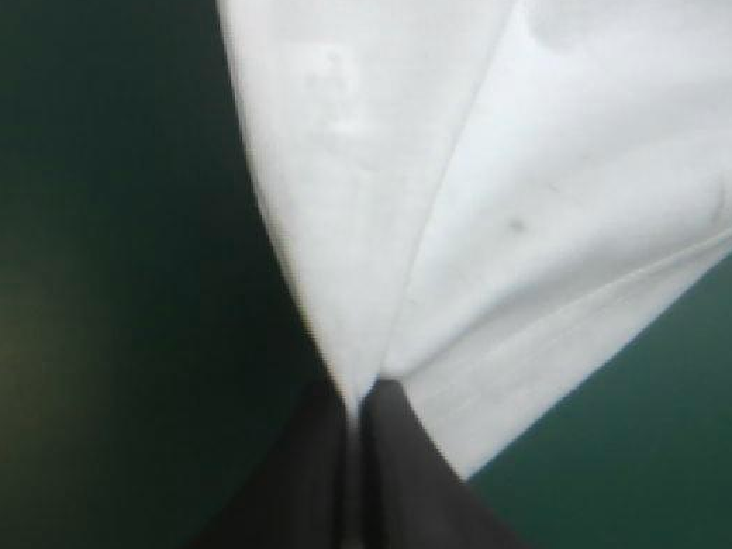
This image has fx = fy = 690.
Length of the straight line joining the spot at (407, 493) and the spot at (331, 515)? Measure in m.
0.009
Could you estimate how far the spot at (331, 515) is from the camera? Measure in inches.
3.3
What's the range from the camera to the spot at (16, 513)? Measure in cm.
17.8
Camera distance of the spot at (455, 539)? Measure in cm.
7.3
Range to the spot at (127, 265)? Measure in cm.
17.6
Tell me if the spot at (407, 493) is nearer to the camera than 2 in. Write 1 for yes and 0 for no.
0
